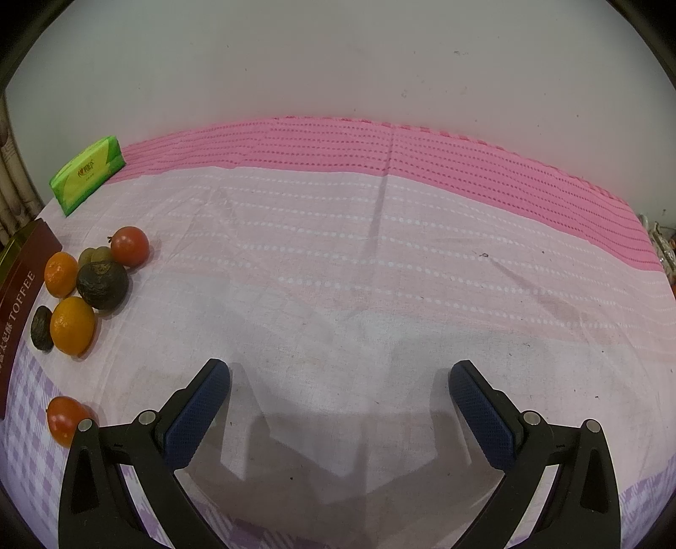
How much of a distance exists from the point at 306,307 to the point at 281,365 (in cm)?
3.4

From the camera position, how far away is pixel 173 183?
21.9 centimetres

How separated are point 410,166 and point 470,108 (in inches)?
6.30

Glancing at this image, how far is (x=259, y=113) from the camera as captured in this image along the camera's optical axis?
0.31 meters

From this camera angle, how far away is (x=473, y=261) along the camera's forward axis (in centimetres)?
15.3

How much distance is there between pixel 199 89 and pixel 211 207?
0.919ft

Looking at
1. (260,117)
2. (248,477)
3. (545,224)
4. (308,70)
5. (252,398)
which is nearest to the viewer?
(248,477)

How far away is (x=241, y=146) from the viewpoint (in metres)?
0.26

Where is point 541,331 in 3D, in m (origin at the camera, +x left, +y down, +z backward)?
(-0.123, 0.028, -0.121)

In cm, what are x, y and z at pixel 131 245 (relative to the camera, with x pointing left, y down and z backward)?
(14.7, -2.9, -13.9)

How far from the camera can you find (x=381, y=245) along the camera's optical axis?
0.523ft

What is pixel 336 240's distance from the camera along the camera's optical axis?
6.38 inches

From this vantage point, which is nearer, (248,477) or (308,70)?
(248,477)

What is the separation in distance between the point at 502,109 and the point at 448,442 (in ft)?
1.23

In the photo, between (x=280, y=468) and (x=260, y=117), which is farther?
(x=260, y=117)

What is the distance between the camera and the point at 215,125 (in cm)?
31.9

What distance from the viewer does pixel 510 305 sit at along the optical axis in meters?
0.13
